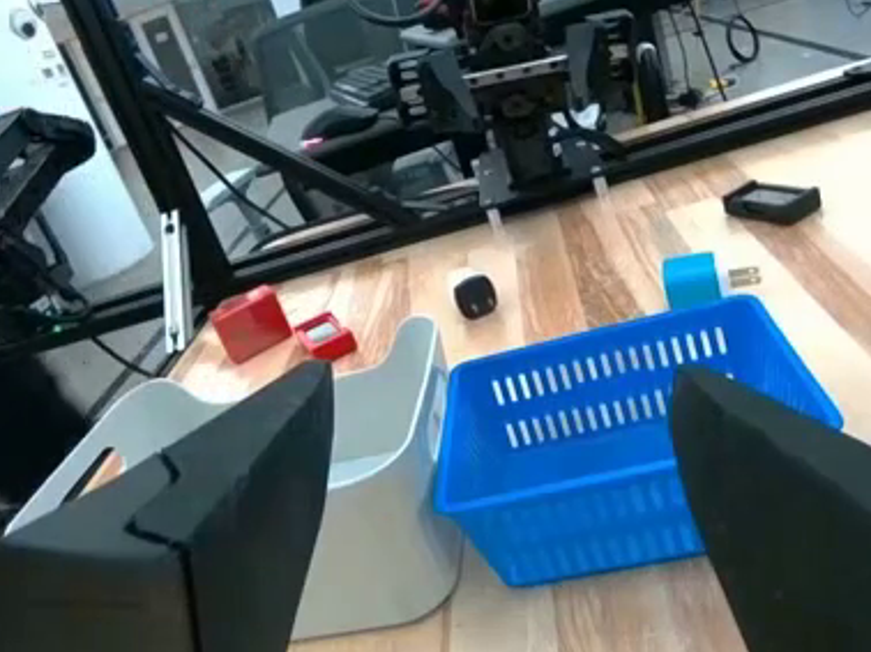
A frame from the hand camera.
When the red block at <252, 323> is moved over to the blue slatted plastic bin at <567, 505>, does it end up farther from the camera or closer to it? Closer
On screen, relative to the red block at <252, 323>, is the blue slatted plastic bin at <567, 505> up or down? Down
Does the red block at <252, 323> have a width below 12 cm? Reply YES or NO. YES
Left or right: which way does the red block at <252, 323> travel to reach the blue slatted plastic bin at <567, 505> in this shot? Right
